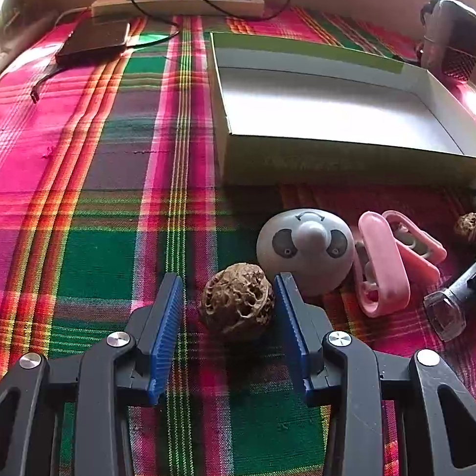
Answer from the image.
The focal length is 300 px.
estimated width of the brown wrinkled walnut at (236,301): 27 millimetres
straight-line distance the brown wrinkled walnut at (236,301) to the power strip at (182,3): 417 millimetres
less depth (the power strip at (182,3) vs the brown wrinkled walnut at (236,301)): the brown wrinkled walnut
